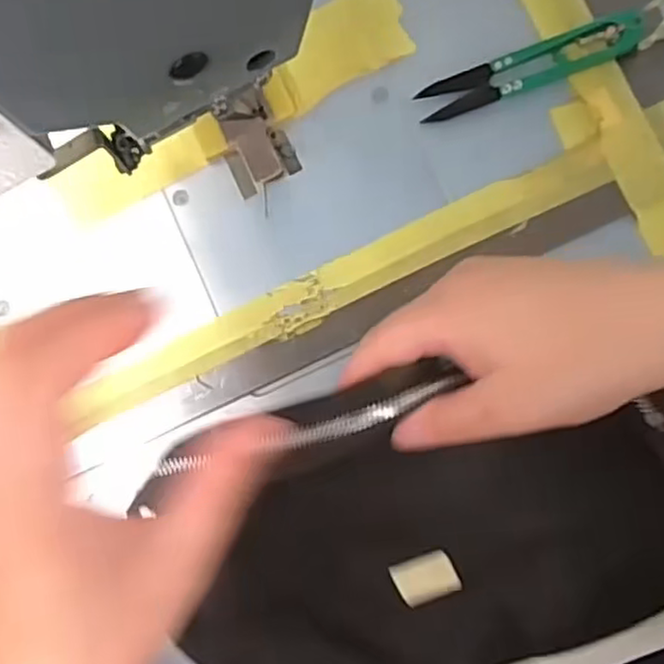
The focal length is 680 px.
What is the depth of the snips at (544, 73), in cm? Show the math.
Opposite edges: (413, 99), (645, 15)
Actual span ≈ 12.0 cm
Span in the image = sqrt((645 - 413)^2 + (99 - 15)^2) = 247 px
Distance = focal length * actual span / span in the image = 680 * 12.0 / 247 = 33.0 cm
